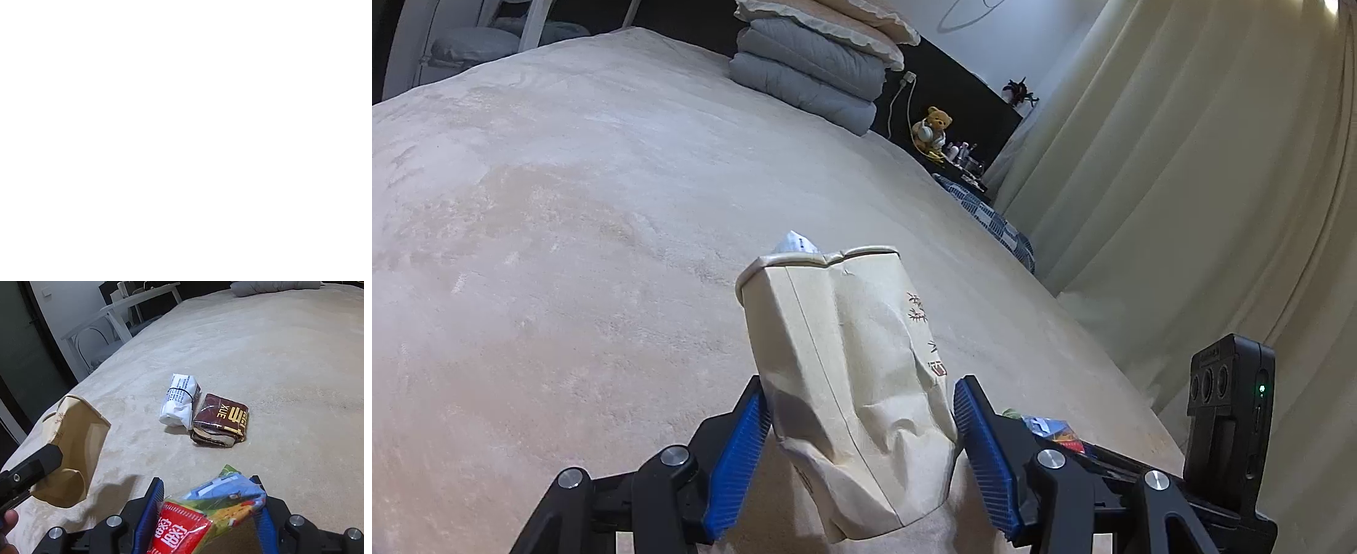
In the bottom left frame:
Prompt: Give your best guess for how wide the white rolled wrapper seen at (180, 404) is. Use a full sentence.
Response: In reality, the white rolled wrapper seen at (180, 404) is 3.7 cm wide.

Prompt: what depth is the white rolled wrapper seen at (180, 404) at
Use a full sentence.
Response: The image puts the white rolled wrapper seen at (180, 404) at a depth of 24.9 cm.

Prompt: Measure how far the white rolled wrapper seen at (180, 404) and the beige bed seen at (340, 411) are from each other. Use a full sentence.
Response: Between the white rolled wrapper seen at (180, 404) and the beige bed seen at (340, 411), the distance is 19.4 cm.

